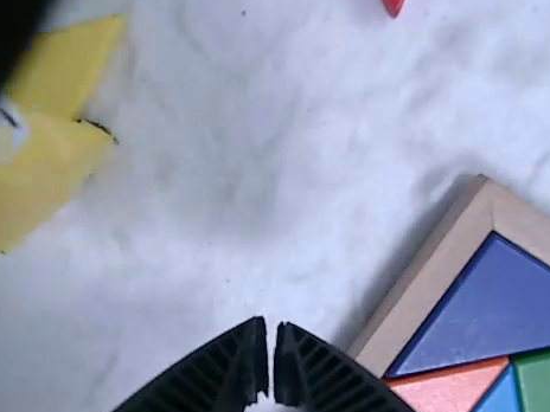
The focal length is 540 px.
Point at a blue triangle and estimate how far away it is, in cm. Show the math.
Position in the image: (509, 306)
Edge pixels: (490, 235), (512, 353)
Apparent span = √((512 - 490)² + (353 - 235)²) = 120 px
Physical span ≈ 3.3 cm
Depth = focal length · physical span / apparent span = 540 · 3.3 / 120 = 14.8 cm
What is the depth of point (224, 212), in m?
0.148
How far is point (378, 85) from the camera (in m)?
0.136
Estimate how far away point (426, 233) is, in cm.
14.7
